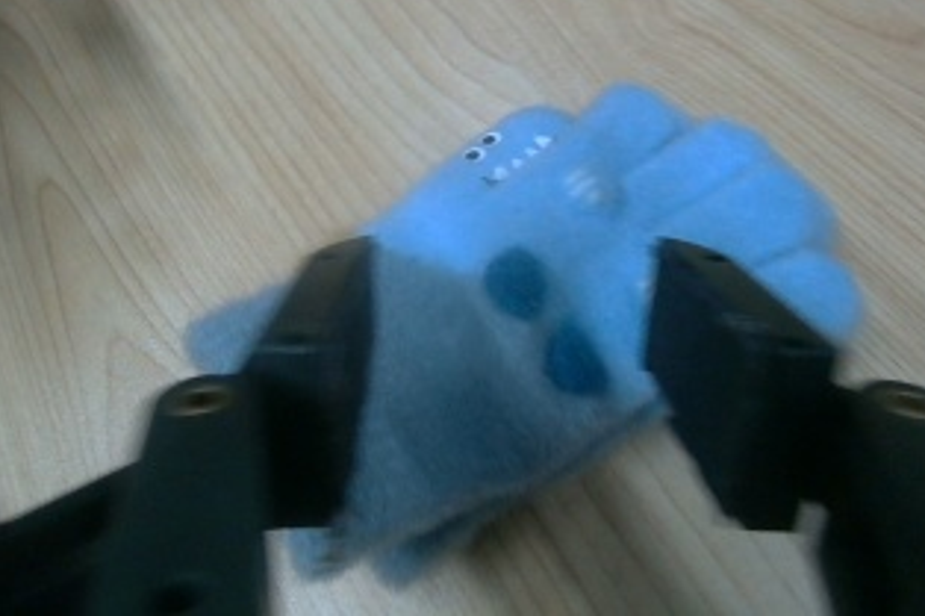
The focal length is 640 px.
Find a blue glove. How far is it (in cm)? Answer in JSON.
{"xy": [514, 387], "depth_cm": 12.2}
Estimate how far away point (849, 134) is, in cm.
16.5
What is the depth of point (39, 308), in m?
0.169
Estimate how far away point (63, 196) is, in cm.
18.3
